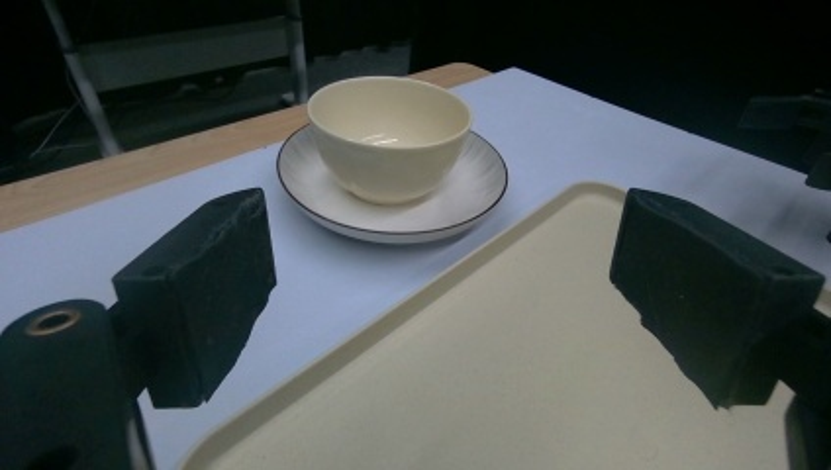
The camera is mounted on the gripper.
How wide do my fingers need to spread to hold the bowl, in m?
=> 0.101
Estimate how far from the lens the saucer is. Report lengths in m.
=> 0.325
Compute the depth of the bowl in camera coordinates. Report lengths in m.
=> 0.368
